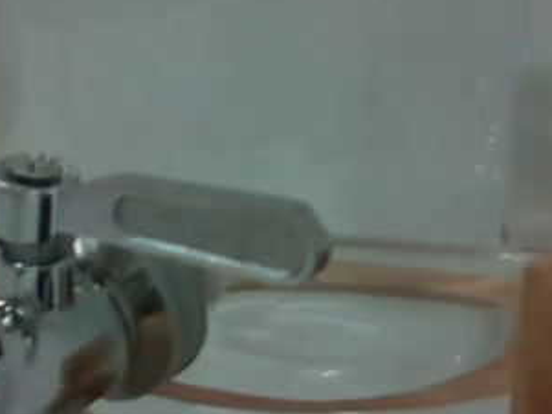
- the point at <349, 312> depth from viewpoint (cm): 25
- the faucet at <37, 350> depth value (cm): 17
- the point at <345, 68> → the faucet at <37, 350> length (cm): 7
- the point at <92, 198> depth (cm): 16
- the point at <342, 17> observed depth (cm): 18
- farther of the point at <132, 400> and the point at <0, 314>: point at <132, 400>
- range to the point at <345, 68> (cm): 19
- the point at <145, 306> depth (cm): 19
